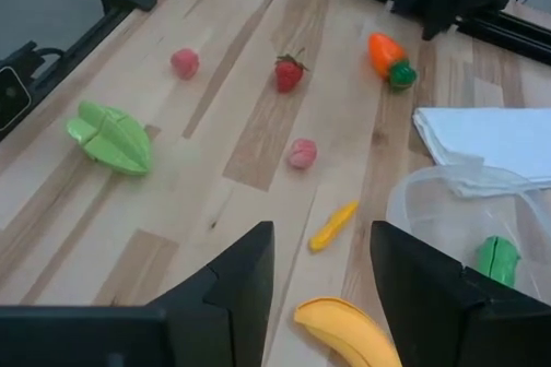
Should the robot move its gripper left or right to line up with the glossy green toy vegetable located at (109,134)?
left

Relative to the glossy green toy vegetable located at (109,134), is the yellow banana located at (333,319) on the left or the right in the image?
right

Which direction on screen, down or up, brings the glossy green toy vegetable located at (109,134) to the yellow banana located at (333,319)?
down

